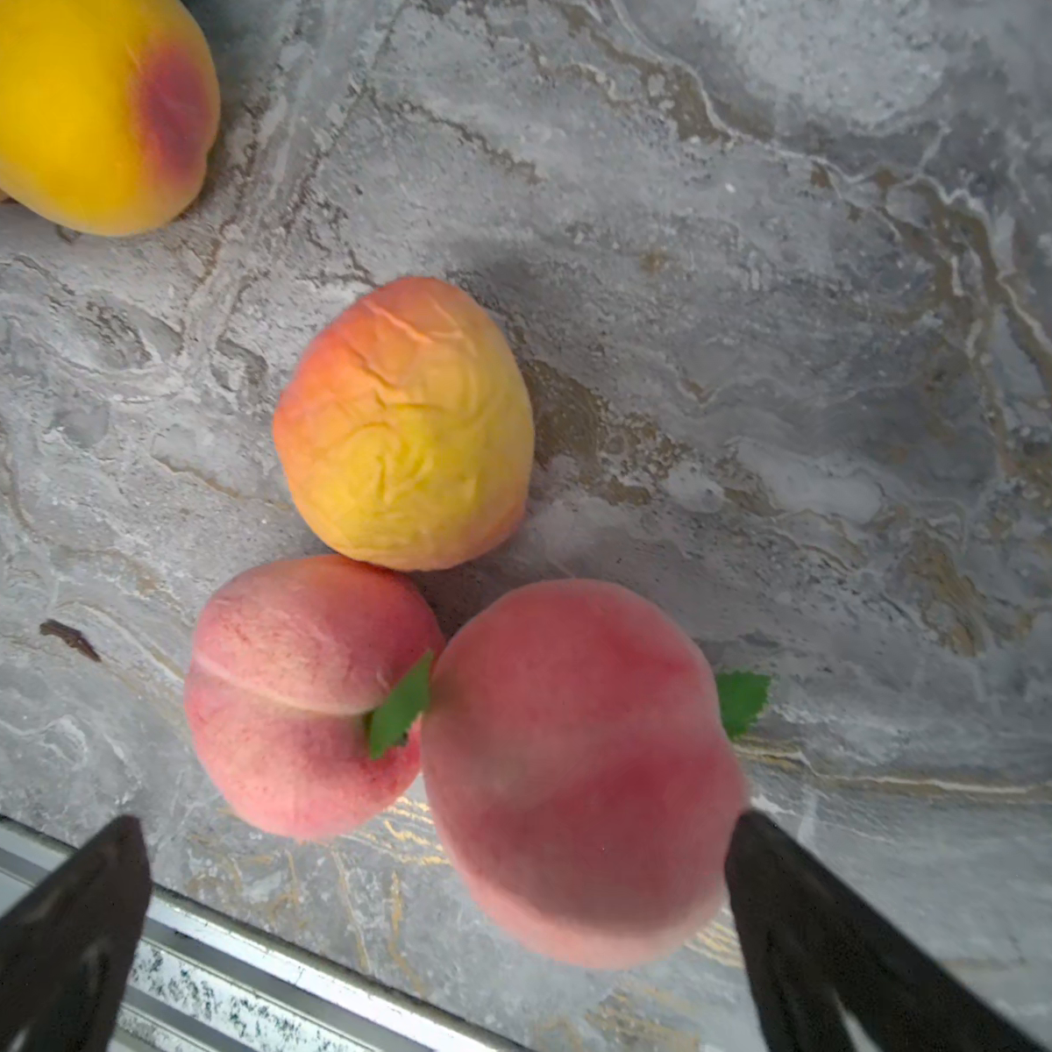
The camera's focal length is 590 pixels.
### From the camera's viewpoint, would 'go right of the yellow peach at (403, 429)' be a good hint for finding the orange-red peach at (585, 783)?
yes

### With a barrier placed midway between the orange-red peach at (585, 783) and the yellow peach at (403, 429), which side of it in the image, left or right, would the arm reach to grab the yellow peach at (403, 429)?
left

